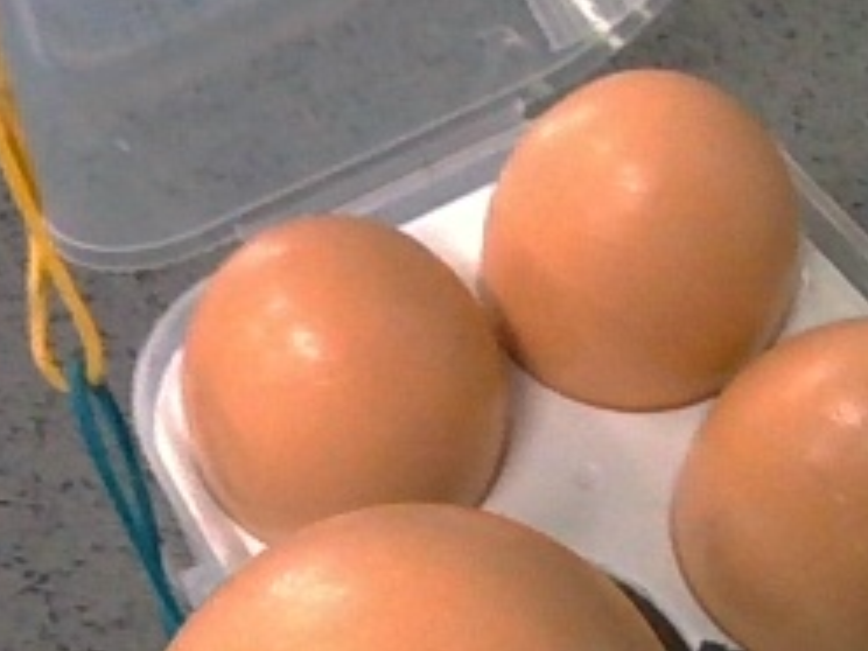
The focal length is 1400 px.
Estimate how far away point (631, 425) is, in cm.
18.7
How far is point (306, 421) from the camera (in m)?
0.17
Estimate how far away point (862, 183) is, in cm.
24.4
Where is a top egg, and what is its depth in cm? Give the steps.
Location: (645, 243)
Opposite edges: (642, 71), (642, 407)
Apparent size = 407 - 71 = 336 px
Actual size ≈ 4.4 cm
Distance from the camera = focal length × actual size / apparent size = 1400 × 4.4 / 336 = 18.3 cm
